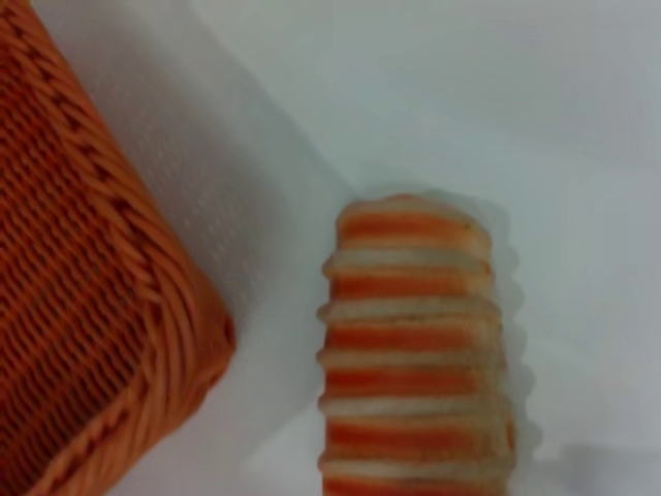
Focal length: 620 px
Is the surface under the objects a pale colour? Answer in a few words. Yes, it is pale.
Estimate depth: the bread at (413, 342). approximately 213 millimeters
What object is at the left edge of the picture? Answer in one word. Basket
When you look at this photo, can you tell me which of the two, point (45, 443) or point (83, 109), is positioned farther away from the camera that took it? point (45, 443)
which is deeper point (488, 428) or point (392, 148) point (392, 148)
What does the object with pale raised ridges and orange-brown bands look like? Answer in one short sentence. It looks like a ridged piece of bread.
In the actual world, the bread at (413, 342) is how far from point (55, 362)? approximately 167 millimeters
